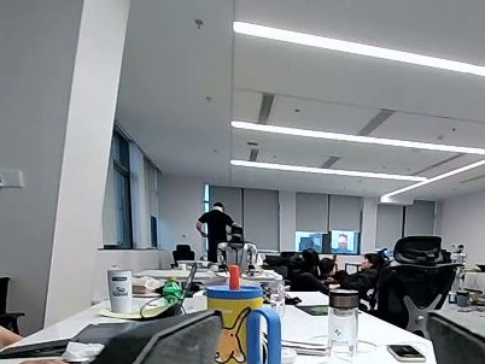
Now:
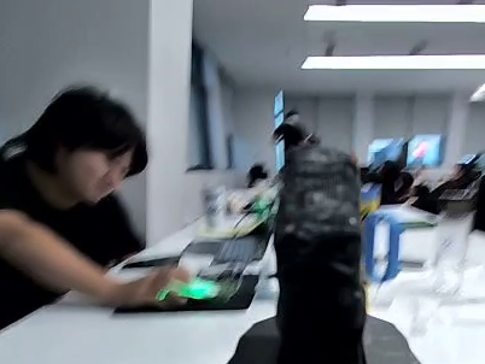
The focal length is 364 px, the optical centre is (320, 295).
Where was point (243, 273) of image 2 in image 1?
hidden
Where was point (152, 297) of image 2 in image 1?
out of view
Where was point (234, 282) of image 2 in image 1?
out of view
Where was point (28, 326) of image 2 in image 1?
out of view
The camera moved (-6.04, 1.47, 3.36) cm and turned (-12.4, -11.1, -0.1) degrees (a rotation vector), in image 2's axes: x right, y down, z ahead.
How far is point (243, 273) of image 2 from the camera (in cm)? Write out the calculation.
In image 1: hidden, so can't triangulate
Estimated depth ≈ 87.0 cm
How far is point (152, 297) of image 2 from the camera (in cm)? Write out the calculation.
In image 1: out of view, so can't triangulate
Estimated depth ≈ 67.1 cm
